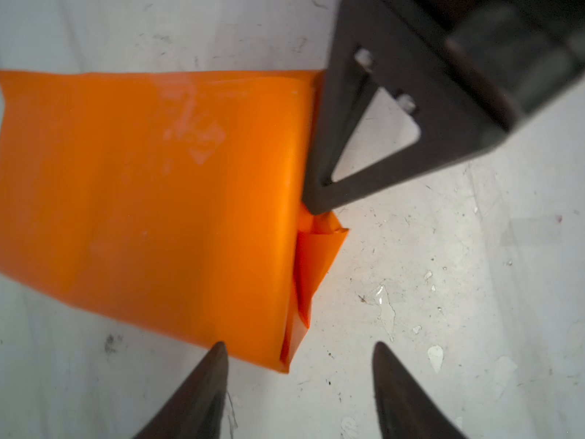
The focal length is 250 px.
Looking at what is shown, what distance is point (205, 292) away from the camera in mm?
122

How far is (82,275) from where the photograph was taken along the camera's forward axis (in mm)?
143

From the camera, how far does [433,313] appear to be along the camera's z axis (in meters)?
0.18

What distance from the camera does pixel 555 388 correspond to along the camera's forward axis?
167 mm

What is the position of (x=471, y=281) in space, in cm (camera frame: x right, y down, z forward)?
(13.3, 4.3, 17.8)

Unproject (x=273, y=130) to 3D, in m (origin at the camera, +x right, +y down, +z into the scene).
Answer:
(-0.008, -0.036, 0.109)

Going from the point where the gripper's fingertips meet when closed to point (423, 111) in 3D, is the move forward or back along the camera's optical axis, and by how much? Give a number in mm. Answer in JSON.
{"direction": "back", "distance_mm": 22}

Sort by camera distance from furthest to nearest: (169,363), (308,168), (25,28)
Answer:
(25,28) → (169,363) → (308,168)

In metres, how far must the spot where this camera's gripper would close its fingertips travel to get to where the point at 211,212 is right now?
0.07

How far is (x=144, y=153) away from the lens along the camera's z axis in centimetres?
13.2

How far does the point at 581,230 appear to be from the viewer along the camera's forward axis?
0.17 m

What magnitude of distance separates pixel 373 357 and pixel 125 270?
129 mm

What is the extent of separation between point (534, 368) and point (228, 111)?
25.5 cm

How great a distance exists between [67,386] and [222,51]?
32.3 cm

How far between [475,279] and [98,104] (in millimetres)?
266

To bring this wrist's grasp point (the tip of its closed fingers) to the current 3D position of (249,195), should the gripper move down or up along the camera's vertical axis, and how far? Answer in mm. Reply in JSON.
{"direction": "up", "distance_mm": 60}

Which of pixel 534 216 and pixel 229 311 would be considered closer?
pixel 229 311

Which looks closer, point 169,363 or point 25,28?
point 169,363

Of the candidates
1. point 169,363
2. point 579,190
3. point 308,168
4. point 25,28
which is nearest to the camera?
point 308,168

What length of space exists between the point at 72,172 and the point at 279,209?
12.6 centimetres

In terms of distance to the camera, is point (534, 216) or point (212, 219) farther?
point (534, 216)

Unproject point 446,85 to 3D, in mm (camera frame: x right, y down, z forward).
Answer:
(43, -35, 66)

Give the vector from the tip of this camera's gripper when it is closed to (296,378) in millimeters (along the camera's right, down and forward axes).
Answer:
(1, 70, 107)

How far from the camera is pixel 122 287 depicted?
0.447ft

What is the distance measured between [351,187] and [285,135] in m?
0.04

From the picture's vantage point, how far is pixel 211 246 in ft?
0.39

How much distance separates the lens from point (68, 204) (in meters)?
0.15
